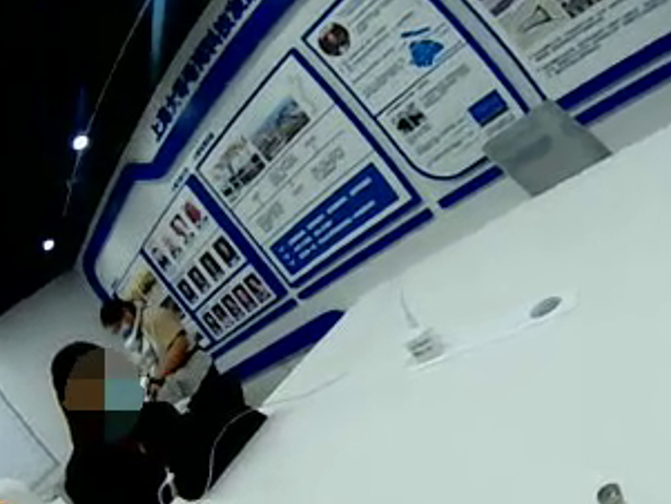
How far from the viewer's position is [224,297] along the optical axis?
3581 millimetres

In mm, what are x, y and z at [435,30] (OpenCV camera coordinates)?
(471, -1056, 1993)

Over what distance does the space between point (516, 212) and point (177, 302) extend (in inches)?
136.10

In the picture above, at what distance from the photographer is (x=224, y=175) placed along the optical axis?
3.005 m

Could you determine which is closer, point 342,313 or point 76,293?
point 342,313

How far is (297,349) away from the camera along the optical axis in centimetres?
348.0

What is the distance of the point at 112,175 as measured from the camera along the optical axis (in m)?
3.585

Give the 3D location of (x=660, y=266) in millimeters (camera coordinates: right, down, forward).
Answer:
(326, -4, 389)

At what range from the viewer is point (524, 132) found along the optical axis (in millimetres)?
1418

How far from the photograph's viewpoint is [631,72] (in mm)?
1638

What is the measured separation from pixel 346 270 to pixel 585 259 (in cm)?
239.4

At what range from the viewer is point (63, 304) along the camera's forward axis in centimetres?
447.0

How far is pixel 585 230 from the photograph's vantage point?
617 mm

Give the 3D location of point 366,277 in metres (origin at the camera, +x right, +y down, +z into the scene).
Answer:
(0.191, 0.155, 2.870)

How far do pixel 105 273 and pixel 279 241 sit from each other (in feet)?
7.715

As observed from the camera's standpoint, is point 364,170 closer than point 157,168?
Yes

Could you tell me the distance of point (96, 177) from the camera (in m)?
3.695

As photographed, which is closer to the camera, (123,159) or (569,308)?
(569,308)

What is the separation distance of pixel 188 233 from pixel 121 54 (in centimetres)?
144.5

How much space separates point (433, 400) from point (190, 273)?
340.3 cm

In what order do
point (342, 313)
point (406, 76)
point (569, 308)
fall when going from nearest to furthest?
point (569, 308) → point (406, 76) → point (342, 313)

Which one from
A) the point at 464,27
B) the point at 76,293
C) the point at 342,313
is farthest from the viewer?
the point at 76,293

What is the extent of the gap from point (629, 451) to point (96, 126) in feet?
12.825
